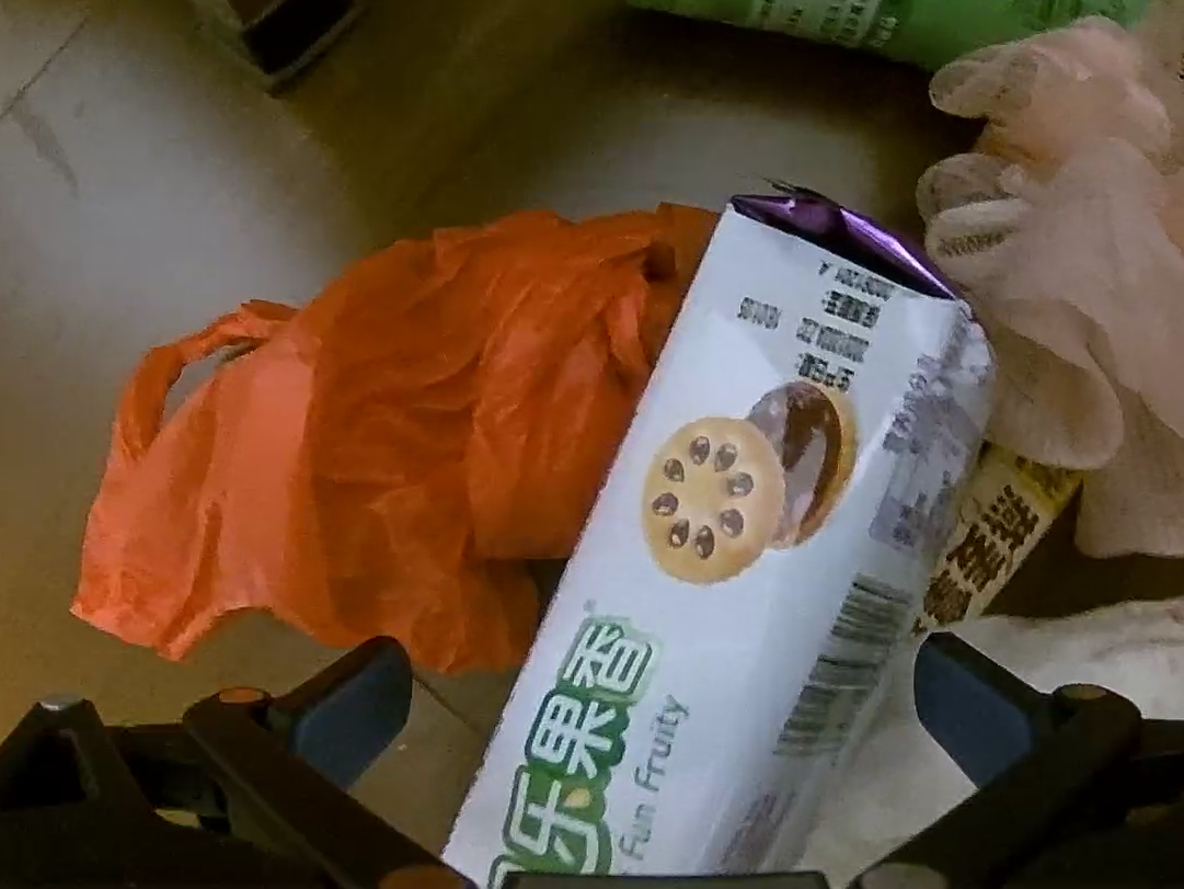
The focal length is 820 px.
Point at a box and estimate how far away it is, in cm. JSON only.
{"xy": [773, 516], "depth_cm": 11.9}
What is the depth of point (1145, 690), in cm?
16.1
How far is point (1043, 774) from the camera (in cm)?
7.5
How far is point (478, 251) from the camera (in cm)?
15.3
